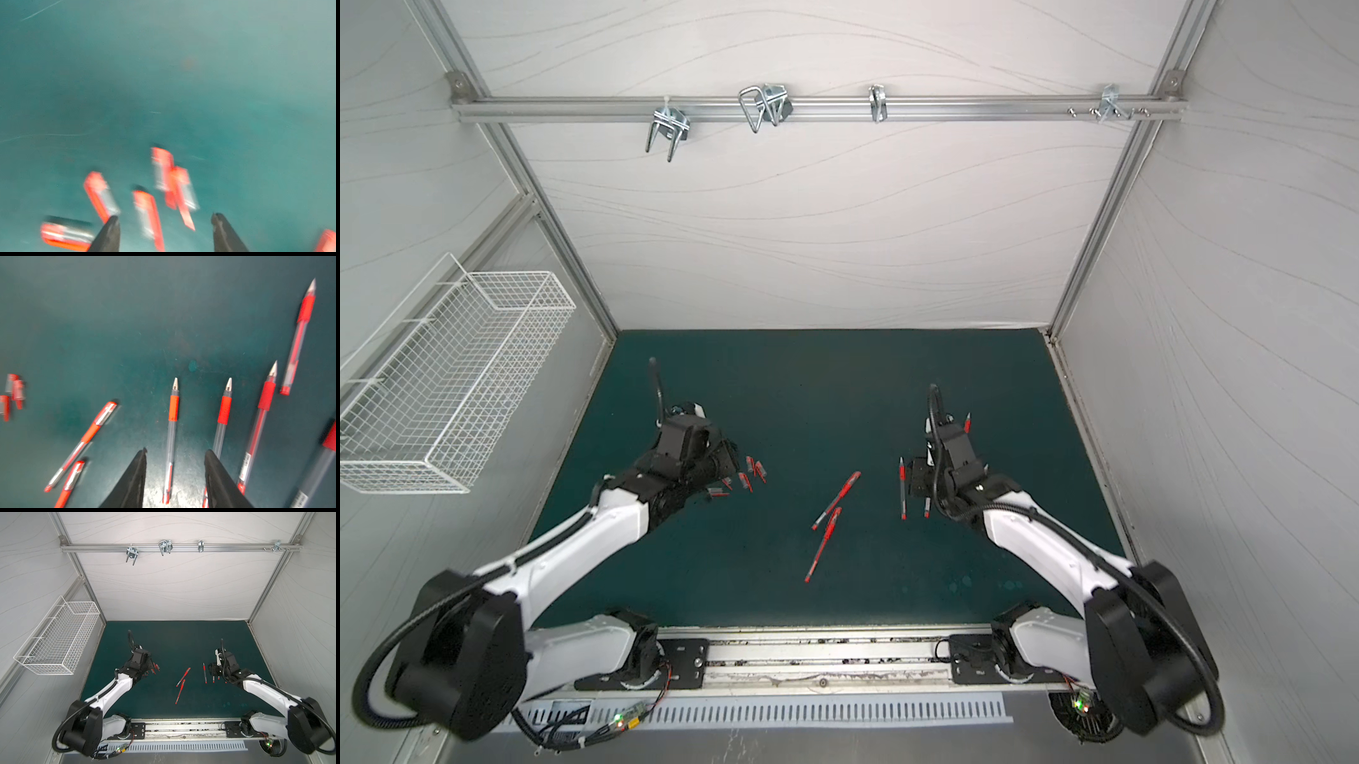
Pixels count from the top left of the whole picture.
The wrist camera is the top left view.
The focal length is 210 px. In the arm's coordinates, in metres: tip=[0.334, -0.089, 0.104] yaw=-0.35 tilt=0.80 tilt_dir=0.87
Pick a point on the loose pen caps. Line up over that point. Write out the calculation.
Loose pen caps: pixel (148, 218)
Going straight down, the gripper lands at: (129, 201)
Gap right in the picture: about 0.018 m
Gap up in the picture: about -0.014 m
Picture right, in the arm's axes = (cos(yaw), sin(yaw)) = (cos(-0.35), sin(-0.35)) = (0.939, -0.343)
Picture up, in the arm's axes = (-sin(yaw), cos(yaw)) = (0.343, 0.939)
Move = gap right * picture right + gap up * picture up = 0.018 * (0.939, -0.343) + (-0.014) * (0.343, 0.939) = (0.012, -0.019) m
Target = tip + move = (0.334, -0.089) + (0.012, -0.019) = (0.346, -0.108) m
Length of the move = sqrt(0.012^2 + (-0.019)^2) = 0.022 m
Already lined up (within 0.02 m)? 0.022 >= 0.02, so no
